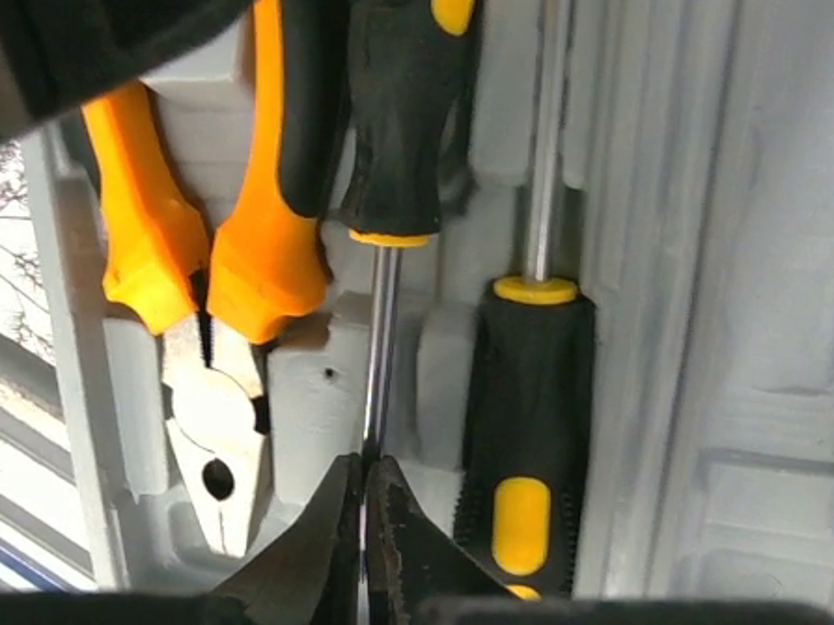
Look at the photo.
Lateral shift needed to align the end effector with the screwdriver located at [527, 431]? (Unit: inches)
right: 1.2 in

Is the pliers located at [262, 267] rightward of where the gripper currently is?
no

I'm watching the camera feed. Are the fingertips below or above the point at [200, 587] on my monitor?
above

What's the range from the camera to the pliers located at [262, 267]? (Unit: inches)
5.4 in

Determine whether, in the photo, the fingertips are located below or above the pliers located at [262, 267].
below

